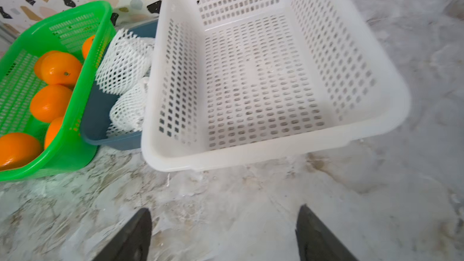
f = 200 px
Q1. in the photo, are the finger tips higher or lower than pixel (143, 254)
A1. Higher.

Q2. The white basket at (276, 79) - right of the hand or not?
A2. Yep.

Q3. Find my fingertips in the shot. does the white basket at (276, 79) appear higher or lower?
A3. Higher.

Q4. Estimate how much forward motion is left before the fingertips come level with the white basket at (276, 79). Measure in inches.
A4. Around 10.1 in.

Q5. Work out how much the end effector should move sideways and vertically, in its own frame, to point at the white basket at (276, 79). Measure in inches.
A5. 3.4 in right; 1.1 in down.

